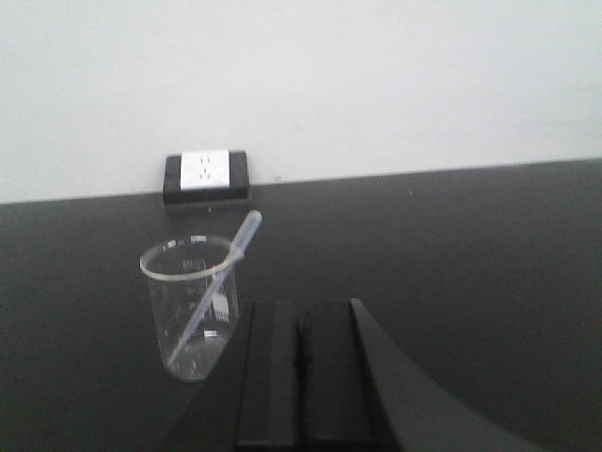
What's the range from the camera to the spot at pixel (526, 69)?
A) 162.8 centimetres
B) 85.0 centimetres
B) 85.0 centimetres
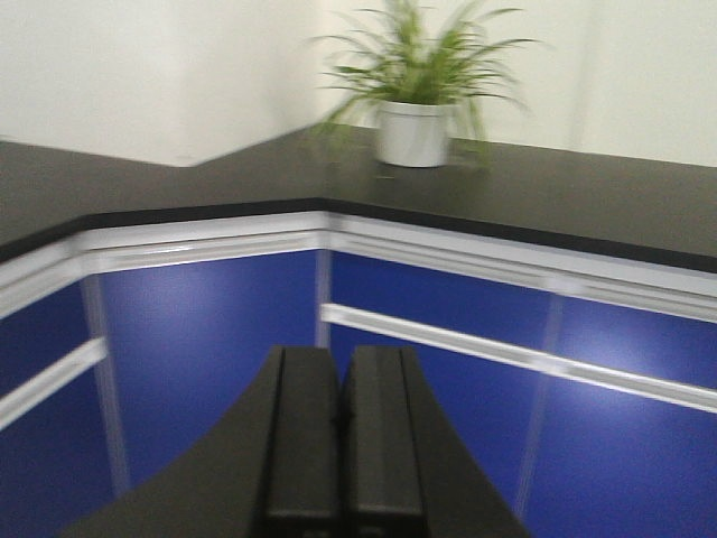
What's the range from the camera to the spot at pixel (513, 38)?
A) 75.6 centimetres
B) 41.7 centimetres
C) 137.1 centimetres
C) 137.1 centimetres
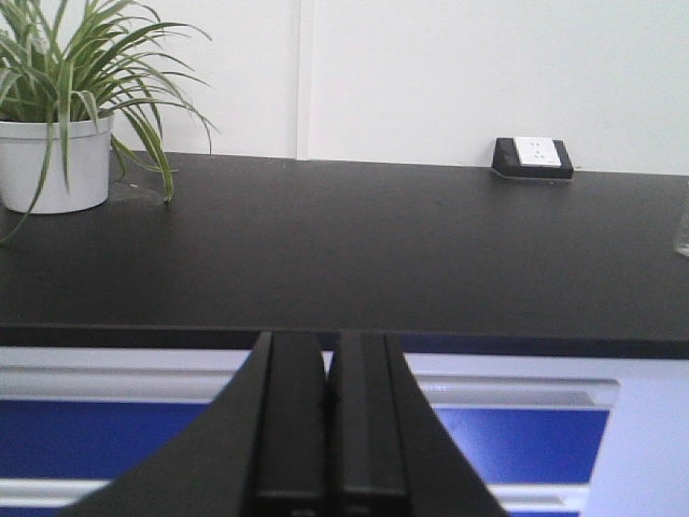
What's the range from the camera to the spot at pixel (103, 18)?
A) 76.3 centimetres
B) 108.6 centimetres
A) 76.3 centimetres
